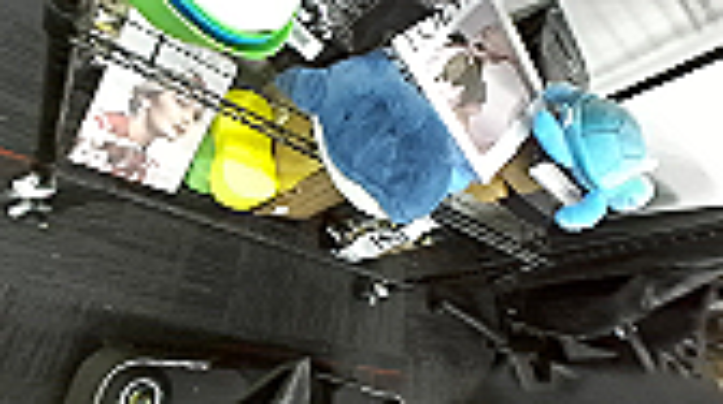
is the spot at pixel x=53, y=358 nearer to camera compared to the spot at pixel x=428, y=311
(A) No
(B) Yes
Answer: (B) Yes
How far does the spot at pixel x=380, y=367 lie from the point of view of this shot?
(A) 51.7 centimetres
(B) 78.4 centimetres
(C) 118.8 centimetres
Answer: (C) 118.8 centimetres
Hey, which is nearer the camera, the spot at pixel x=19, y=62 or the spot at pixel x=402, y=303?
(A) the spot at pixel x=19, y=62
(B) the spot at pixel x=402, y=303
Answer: (A) the spot at pixel x=19, y=62
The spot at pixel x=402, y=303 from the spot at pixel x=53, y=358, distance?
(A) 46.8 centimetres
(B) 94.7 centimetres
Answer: (B) 94.7 centimetres
